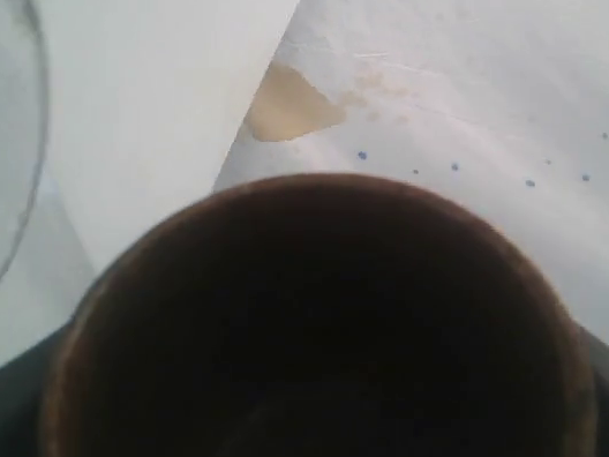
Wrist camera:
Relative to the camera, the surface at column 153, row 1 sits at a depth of 39 cm.
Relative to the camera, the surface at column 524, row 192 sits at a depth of 66 cm.
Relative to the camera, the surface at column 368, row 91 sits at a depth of 71 cm.
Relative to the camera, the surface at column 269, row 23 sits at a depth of 64 cm.
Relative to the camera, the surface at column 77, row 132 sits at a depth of 35 cm.
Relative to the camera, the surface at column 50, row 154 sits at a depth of 33 cm.
